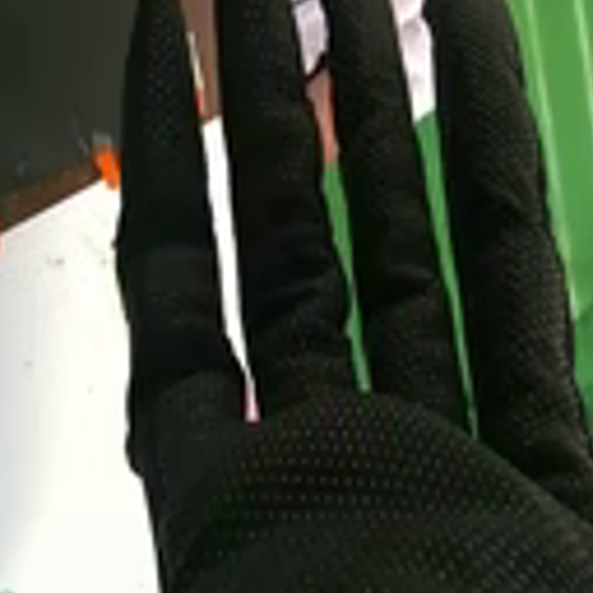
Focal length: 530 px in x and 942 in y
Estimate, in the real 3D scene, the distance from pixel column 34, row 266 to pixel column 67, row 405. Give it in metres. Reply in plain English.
A straight line from pixel column 34, row 266 to pixel column 67, row 405 would be 0.034 m long.
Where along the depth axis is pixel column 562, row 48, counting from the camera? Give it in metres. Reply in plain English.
The camera is separated from pixel column 562, row 48 by 1.219 m.
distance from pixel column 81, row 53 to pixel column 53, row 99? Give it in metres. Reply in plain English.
The actual distance between pixel column 81, row 53 and pixel column 53, row 99 is close to 0.029 m.
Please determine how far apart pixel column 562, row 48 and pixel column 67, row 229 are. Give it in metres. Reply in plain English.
Pixel column 562, row 48 and pixel column 67, row 229 sit about 1.286 m from each other.
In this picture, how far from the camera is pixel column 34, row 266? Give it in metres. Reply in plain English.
Measured from the camera, pixel column 34, row 266 is 0.221 m away.
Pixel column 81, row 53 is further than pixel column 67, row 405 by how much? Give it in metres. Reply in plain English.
With pixel column 67, row 405 set to zero depth, pixel column 81, row 53 sits at 0.039 m.
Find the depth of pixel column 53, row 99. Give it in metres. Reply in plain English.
By my estimate, pixel column 53, row 99 is 0.244 m from the camera.
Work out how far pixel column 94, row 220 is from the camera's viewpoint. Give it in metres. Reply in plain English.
The distance from the camera to pixel column 94, row 220 is 0.259 m.
